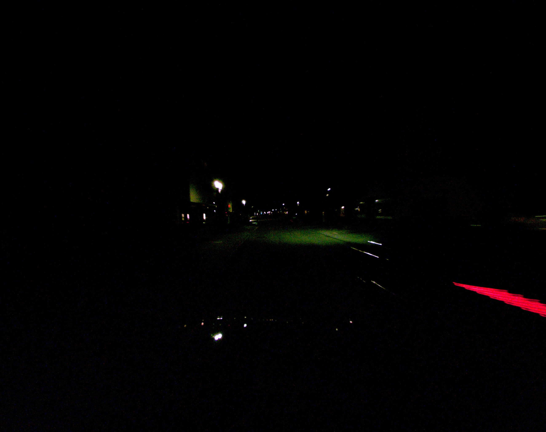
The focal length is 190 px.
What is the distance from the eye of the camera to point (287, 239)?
13.5 metres

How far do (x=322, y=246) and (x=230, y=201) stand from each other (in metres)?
28.9

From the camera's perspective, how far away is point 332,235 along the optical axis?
560 inches

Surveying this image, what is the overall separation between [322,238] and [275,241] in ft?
10.7

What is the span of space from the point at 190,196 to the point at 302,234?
10645 mm

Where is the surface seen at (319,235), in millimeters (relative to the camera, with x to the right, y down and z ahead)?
(3462, 1361, 14717)

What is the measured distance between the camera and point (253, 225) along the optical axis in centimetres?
3280

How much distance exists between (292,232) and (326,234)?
3914 millimetres

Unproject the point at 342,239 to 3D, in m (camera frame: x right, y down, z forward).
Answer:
(4.22, 1.34, 11.86)

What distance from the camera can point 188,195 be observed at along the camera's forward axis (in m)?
17.4

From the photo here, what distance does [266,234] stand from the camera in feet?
53.2

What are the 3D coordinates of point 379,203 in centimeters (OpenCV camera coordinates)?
(1188, -170, 2159)

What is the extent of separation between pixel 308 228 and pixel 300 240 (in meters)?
8.99

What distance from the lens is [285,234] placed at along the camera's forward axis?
658 inches

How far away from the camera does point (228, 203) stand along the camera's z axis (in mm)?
33671

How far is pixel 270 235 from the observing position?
631 inches

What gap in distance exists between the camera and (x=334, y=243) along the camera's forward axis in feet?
35.0
